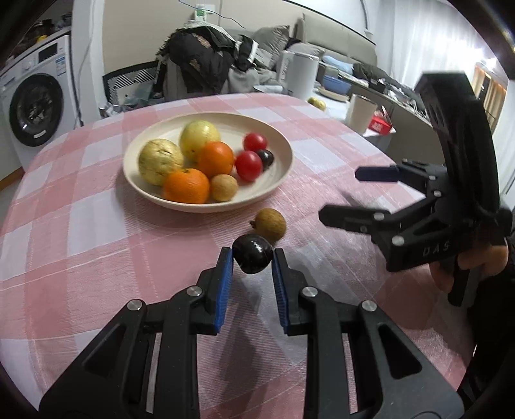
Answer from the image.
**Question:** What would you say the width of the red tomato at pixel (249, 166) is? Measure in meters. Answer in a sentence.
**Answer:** The span of the red tomato at pixel (249, 166) from edge to edge is 0.034 m.

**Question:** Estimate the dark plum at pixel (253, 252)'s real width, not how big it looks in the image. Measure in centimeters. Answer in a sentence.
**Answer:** The estimated width of the dark plum at pixel (253, 252) is 2.3 cm.

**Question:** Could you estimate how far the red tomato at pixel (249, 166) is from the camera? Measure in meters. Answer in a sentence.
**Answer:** The estimated depth of the red tomato at pixel (249, 166) from the camera is 0.220 m.

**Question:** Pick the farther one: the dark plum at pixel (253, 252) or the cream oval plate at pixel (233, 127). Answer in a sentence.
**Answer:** Looking at the dark plum at pixel (253, 252) and the cream oval plate at pixel (233, 127), the one further back is the cream oval plate.

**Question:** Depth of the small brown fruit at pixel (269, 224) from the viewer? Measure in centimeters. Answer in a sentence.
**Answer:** The small brown fruit at pixel (269, 224) is at a depth of 17.0 cm.

